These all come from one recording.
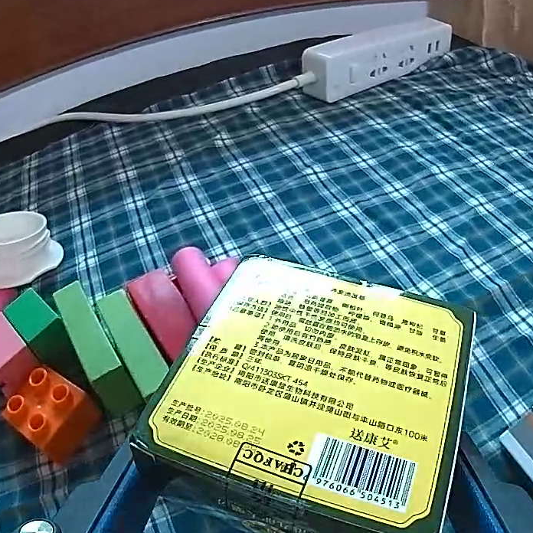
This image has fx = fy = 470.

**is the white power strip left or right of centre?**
right

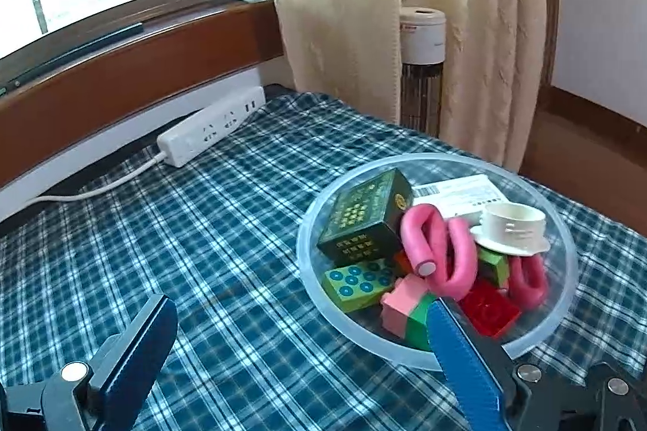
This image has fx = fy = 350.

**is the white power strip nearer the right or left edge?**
left

